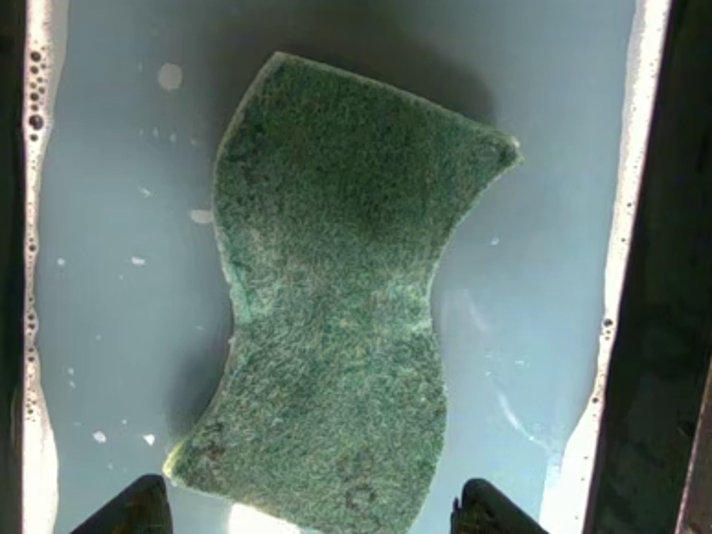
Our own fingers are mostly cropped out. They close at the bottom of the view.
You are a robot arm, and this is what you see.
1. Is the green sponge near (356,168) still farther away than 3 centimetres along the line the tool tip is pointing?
Yes.
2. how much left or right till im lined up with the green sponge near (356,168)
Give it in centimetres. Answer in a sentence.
The left-right offset of the green sponge near (356,168) with respect to the end effector is 1.1 centimetres to the right.
